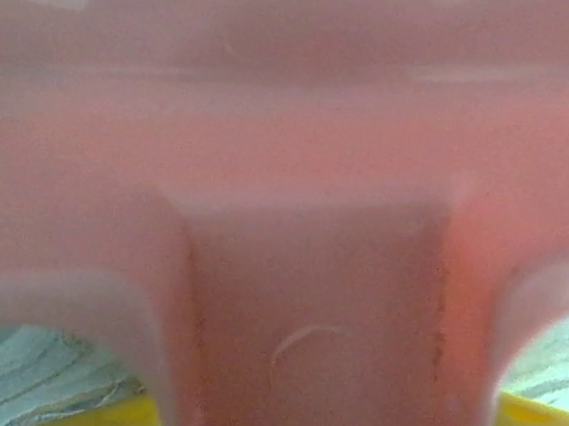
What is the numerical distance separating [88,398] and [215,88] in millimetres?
56

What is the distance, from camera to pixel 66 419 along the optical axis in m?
0.075

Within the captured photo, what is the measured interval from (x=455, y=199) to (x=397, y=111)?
0.048ft

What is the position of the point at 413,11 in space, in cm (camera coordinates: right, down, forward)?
(1.7, -2.6, 7.0)

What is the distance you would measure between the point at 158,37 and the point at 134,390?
2.21 inches

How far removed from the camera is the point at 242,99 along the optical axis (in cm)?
7.4

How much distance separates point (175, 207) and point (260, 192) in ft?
0.034

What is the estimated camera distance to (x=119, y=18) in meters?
0.071

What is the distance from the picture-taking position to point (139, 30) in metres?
0.072

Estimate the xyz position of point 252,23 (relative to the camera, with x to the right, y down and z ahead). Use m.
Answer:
(-0.004, -0.024, 0.071)

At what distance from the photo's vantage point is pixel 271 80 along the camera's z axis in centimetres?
7.4

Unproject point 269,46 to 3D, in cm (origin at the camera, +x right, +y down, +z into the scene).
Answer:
(-0.2, -2.2, 7.2)

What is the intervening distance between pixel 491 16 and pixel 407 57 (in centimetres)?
1.2

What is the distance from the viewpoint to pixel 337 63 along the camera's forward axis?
73mm

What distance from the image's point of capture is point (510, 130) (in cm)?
7.1

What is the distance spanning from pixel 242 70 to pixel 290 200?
2.0 centimetres

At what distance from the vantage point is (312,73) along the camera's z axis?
7.3 centimetres

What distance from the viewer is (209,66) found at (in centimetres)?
7.3
